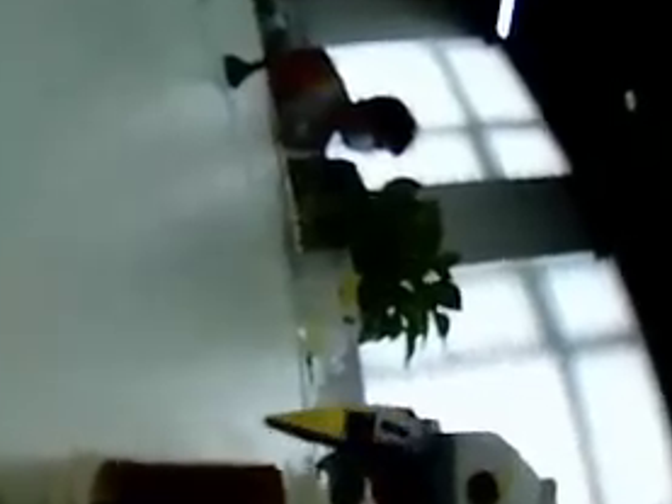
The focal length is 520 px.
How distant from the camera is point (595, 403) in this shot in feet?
8.071

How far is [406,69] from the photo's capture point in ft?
12.984

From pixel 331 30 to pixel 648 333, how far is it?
11.437 ft

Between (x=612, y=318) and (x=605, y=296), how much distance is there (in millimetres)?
145

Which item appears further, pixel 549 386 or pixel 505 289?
pixel 505 289

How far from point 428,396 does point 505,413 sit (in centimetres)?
42.9

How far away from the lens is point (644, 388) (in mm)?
2484

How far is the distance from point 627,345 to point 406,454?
9.575 ft

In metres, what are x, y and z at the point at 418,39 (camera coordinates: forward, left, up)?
(4.177, -0.716, 1.894)

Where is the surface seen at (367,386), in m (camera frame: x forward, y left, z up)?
(2.591, -0.167, -0.700)

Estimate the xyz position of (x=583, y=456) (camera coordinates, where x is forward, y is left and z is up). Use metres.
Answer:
(2.313, -1.336, -1.033)

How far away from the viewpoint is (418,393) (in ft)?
8.364

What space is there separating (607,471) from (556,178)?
1.942 metres

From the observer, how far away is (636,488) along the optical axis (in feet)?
7.218

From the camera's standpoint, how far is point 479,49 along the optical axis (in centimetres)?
411.8

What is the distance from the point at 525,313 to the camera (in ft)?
9.038

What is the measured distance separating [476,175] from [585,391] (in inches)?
62.87

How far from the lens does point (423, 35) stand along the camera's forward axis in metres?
4.211

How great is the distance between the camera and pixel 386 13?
439.4 centimetres
